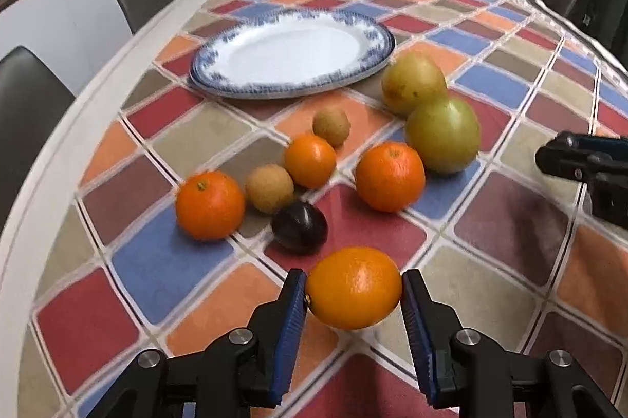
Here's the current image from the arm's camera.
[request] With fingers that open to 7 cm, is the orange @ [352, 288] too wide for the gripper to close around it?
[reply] No
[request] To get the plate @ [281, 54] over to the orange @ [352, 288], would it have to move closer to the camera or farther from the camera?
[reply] Closer
